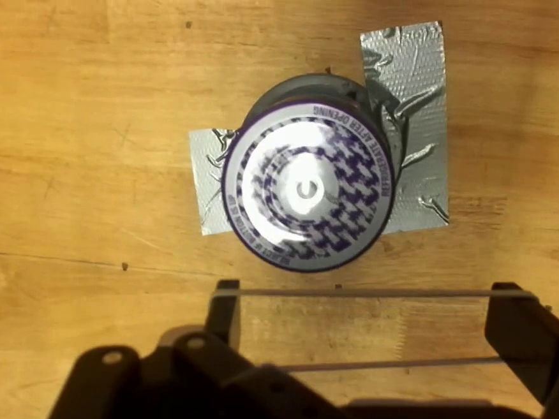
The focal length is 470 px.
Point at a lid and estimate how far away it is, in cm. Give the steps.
Position in the image: (307, 180)
Endpoints: (222, 186), (394, 186)
Apparent size = 394 - 222 = 172 px
Actual size ≈ 6.2 cm
Distance from the camera = focal length × actual size / apparent size = 470 × 6.2 / 172 = 16.9 cm
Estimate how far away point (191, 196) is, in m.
0.319
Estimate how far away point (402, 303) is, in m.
0.324
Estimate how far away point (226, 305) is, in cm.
13.8
